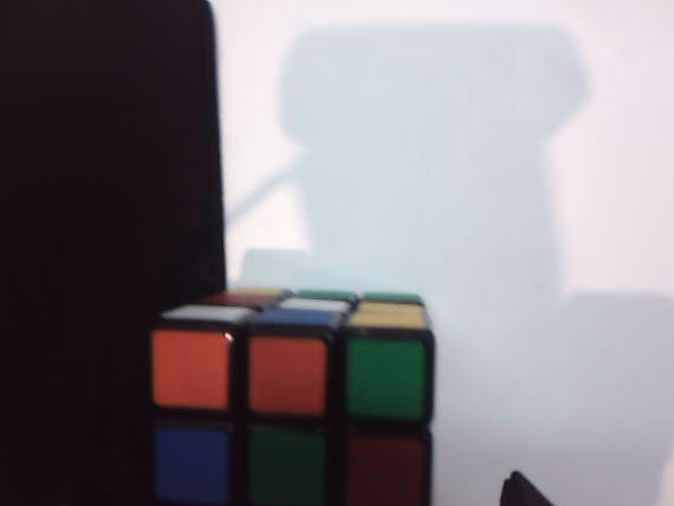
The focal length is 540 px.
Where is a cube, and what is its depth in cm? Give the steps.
Pixel: (388, 467)
Endpoints: (346, 474), (430, 477)
Size in pixels = sqrt((430 - 346)^2 + (477 - 474)^2) = 84 px
Real size ≈ 1.6 cm
Distance from the camera = focal length * real size / size in pixels = 540 * 1.6 / 84 = 10.3 cm
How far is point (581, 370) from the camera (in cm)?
15.9
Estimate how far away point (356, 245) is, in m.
0.159
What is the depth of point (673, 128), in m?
0.150
